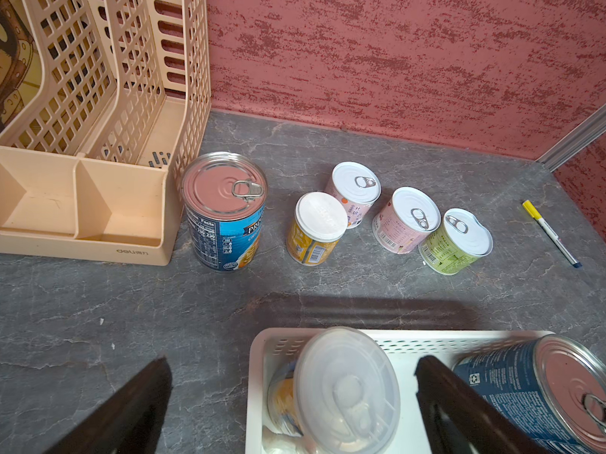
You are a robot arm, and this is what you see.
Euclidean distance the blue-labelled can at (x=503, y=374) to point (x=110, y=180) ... 44 centimetres.
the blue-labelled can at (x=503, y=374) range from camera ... 25 centimetres.
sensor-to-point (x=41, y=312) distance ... 25 centimetres.
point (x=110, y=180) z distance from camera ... 27 centimetres.
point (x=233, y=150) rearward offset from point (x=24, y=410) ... 22 centimetres.
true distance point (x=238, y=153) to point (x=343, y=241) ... 23 centimetres.
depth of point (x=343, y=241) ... 39 centimetres.
